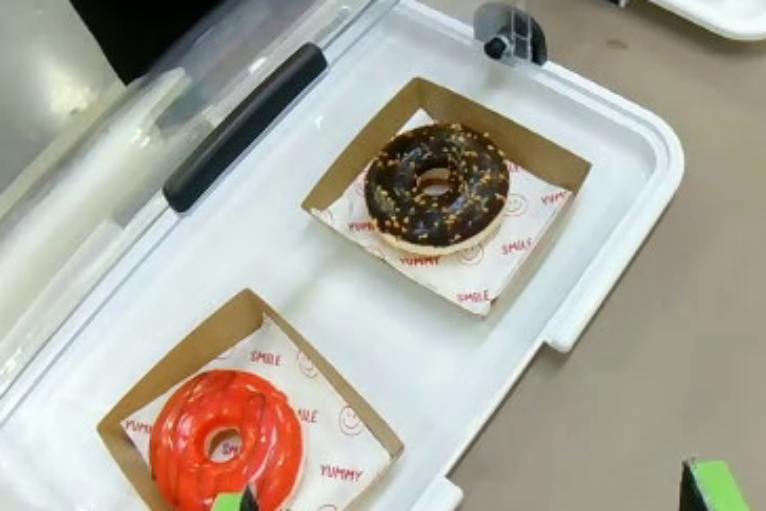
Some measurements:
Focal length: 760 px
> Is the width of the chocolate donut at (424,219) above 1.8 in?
yes
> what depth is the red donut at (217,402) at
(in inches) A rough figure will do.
approximately 17 in
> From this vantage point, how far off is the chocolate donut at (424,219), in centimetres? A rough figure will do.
approximately 47 cm
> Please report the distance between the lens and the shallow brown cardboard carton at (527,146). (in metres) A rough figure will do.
approximately 0.51 m
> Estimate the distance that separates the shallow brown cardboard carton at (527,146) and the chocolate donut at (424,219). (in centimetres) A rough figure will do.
approximately 9 cm
